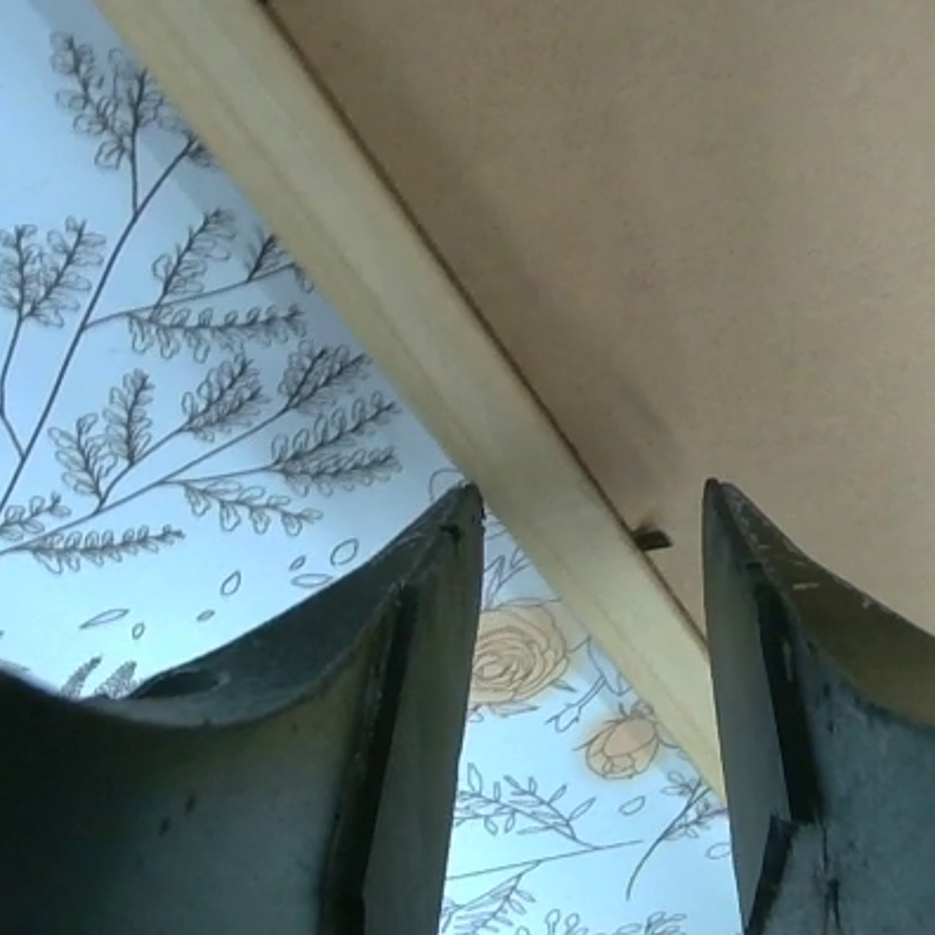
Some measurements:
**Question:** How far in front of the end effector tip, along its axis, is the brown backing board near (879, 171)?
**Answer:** 3.6 cm

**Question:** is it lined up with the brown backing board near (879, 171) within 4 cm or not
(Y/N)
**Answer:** N

